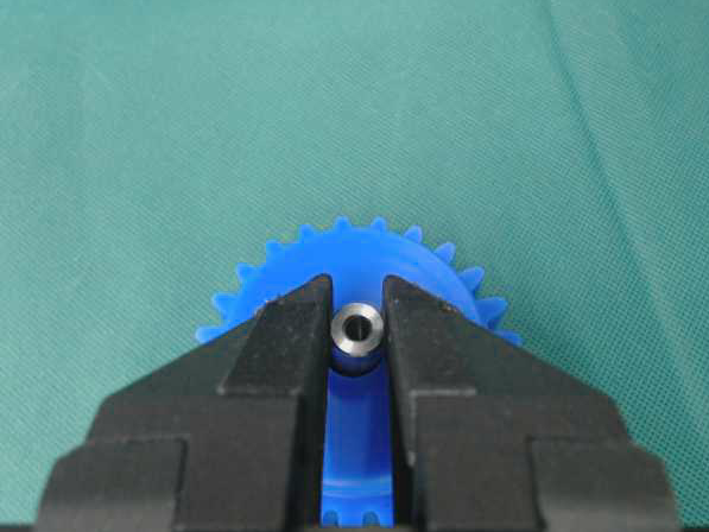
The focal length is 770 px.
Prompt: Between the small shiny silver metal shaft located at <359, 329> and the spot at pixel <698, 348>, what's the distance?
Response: 11.4 cm

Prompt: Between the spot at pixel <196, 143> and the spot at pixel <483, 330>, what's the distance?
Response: 15.4 cm

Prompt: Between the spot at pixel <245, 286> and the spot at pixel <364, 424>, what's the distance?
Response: 4.3 cm

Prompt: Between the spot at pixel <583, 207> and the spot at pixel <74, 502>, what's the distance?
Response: 18.6 cm

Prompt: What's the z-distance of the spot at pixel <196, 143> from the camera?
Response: 24.7 cm

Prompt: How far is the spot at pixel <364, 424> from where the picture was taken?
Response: 15.9 cm

